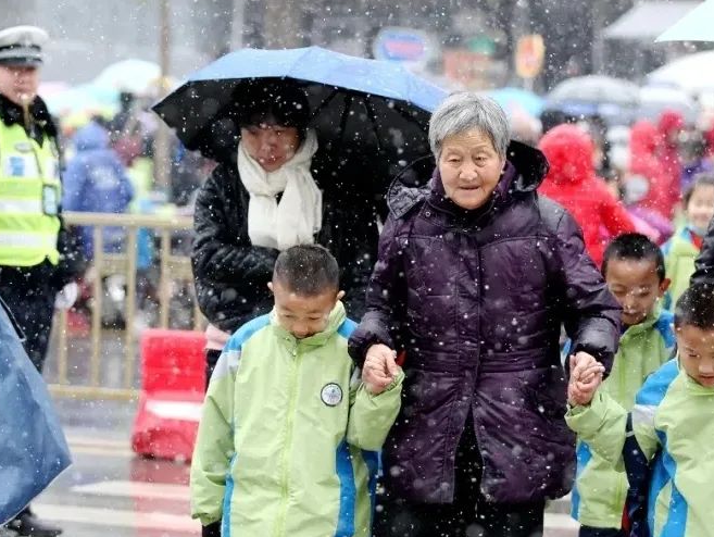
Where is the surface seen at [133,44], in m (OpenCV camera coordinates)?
(-4.68, -4.69, 39.92)

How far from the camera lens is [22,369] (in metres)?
5.48

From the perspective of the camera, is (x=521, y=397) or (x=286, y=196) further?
(x=286, y=196)

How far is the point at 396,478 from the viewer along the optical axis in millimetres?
5297

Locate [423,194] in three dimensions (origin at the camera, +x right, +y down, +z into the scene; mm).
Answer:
(188, -211, 5386)

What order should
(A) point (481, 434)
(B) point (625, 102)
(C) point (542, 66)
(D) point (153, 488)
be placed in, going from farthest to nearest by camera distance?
1. (C) point (542, 66)
2. (B) point (625, 102)
3. (D) point (153, 488)
4. (A) point (481, 434)

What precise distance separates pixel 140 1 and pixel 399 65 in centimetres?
3146

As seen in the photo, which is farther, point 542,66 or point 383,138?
point 542,66

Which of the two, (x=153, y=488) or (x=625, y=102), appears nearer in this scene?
(x=153, y=488)

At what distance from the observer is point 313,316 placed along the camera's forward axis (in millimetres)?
5483

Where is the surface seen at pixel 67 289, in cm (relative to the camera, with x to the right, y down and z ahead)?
(-137, 10, 907)

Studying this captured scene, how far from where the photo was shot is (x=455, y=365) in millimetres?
5256

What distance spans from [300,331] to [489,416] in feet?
2.12

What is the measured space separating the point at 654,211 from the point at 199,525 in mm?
5419

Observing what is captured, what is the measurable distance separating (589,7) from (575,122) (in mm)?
14828

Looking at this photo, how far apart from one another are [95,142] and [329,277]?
11849 millimetres

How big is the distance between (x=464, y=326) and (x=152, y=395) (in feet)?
19.9

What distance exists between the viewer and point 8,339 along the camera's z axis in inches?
216

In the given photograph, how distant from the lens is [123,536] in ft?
28.8

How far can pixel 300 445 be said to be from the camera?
17.8 ft

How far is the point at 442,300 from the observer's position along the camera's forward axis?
529 cm

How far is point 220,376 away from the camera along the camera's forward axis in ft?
18.3

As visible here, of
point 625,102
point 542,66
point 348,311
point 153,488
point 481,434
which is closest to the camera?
point 481,434
